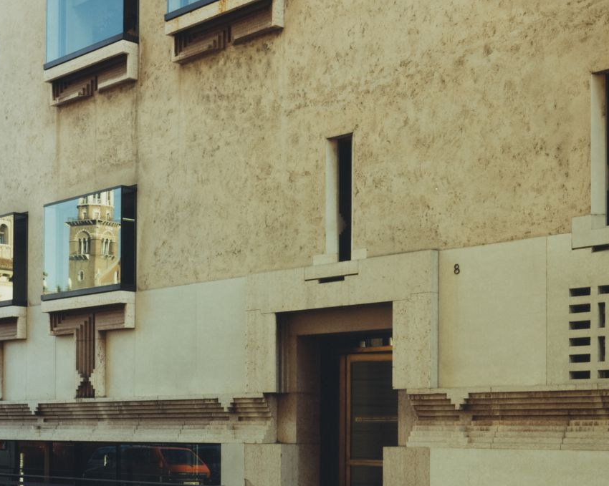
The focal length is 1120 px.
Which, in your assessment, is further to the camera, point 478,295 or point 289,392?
point 289,392

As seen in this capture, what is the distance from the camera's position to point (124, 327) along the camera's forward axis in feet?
53.4

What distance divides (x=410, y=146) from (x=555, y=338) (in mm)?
2923

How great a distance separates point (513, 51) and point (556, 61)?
1.90ft

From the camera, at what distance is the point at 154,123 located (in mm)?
16148

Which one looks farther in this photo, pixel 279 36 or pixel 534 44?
pixel 279 36

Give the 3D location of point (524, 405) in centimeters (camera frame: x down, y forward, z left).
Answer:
(162, 1112, -219)

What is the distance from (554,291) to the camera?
10.9m

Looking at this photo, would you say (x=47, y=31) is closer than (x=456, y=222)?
No

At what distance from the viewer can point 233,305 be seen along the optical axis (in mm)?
14672

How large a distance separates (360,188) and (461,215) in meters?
1.64

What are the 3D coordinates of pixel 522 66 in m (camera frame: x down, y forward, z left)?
(-1.79, 11.44, -2.21)

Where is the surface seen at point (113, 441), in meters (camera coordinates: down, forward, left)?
(2.94, 16.47, 2.83)

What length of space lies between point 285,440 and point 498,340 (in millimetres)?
3721

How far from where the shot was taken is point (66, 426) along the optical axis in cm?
1741

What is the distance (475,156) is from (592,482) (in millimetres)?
3576

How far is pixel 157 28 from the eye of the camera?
53.3ft

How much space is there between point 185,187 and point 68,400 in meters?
4.12

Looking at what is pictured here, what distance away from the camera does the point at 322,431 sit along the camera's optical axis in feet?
46.6

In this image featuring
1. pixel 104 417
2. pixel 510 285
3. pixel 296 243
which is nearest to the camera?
pixel 510 285

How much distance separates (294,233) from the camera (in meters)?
13.9

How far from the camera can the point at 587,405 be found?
10.6 m

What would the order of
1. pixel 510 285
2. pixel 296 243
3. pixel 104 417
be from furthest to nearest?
pixel 104 417 > pixel 296 243 > pixel 510 285
